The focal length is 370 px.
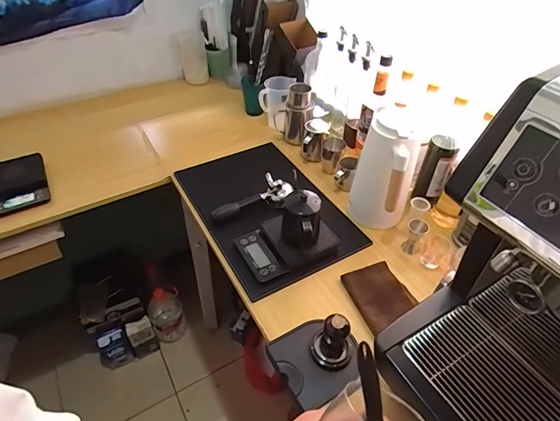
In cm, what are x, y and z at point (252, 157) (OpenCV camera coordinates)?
(-7.9, -15.3, 104.6)

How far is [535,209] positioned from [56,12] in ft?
4.56

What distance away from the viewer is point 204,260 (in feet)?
4.83

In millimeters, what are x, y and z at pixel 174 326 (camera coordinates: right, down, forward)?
(-445, 486, 1554)

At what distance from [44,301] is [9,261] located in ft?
2.05

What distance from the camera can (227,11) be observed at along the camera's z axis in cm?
135.6

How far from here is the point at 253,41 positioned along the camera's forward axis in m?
1.28

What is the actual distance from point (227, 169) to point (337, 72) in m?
0.42

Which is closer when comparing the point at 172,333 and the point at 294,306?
the point at 294,306

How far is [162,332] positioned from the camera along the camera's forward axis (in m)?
1.58

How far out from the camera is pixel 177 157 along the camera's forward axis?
1.03 meters

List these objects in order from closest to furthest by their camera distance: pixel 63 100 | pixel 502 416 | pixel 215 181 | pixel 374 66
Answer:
pixel 502 416
pixel 374 66
pixel 215 181
pixel 63 100

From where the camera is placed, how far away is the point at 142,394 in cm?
147.1

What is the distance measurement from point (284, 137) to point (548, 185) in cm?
86.4

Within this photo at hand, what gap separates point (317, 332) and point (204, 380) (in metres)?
1.06

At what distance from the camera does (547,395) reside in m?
0.48

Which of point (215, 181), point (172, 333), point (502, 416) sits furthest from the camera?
point (172, 333)

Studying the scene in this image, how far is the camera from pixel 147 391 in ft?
4.86

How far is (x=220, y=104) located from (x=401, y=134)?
752mm

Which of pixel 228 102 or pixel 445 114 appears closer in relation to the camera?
pixel 445 114

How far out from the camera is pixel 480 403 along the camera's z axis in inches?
18.46

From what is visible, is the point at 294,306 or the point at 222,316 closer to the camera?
the point at 294,306

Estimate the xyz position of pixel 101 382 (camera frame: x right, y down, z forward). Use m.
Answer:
(-0.712, 0.686, 1.477)
